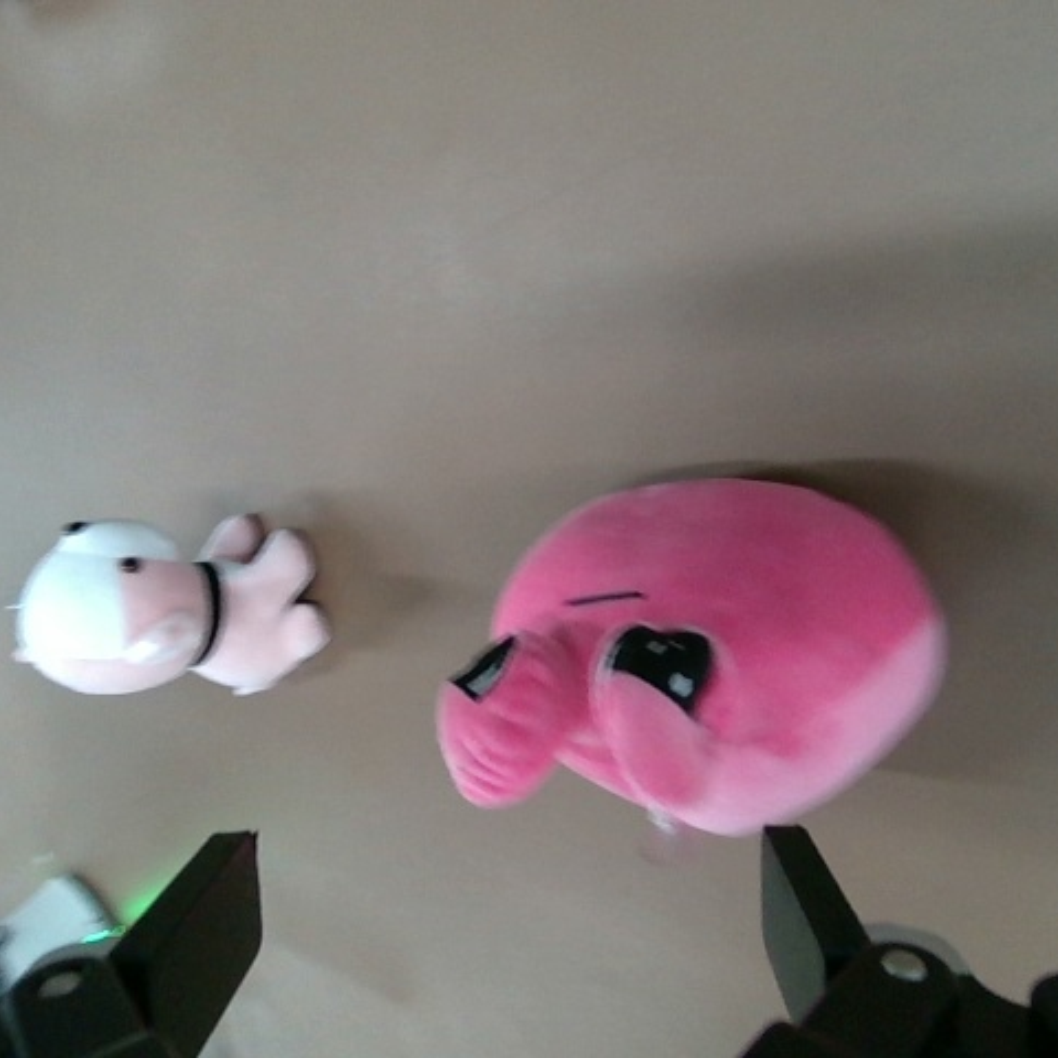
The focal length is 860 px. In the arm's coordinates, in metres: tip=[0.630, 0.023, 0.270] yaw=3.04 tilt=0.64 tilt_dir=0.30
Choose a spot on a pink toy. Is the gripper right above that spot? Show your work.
Pink toy: at (739, 640)
Spot straight below the gripper: (844, 523)
Error right in the image ~ -0.007 m
Error up in the image ~ -0.017 m
Image right, in the arm's axes = (cos(yaw), sin(yaw)) = (cos(3.04), sin(3.04)) = (-0.995, 0.101)
Image up, in the arm's axes = (-sin(yaw), cos(yaw)) = (-0.101, -0.995)
Move = error right * image right + error up * image up = -0.007 * (-0.995, 0.101) + (-0.017) * (-0.101, -0.995) = (0.009, 0.016) m
Target = tip + move = (0.630, 0.023) + (0.009, 0.016) = (0.639, 0.039) m
Length of the move = sqrt(0.009**2 + 0.016**2) = 0.018 m
Lined up (within 0.02 m)? 0.018 < 0.02, so yes
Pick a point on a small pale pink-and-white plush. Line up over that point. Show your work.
Small pale pink-and-white plush: at (144, 607)
Spot straight below the gripper: (844, 523)
Error right in the image ~ -0.389 m
Error up in the image ~ -0.104 m
Image right, in the arm's axes = (cos(yaw), sin(yaw)) = (cos(3.04), sin(3.04)) = (-0.995, 0.101)
Image up, in the arm's axes = (-sin(yaw), cos(yaw)) = (-0.101, -0.995)
Move = error right * image right + error up * image up = -0.389 * (-0.995, 0.101) + (-0.104) * (-0.101, -0.995) = (0.398, 0.064) m
Target = tip + move = (0.630, 0.023) + (0.398, 0.064) = (1.028, 0.087) m
Length of the move = sqrt(0.398**2 + 0.064**2) = 0.403 m
Lined up before moving (within 0.02 m)? 0.403 >= 0.02, so no
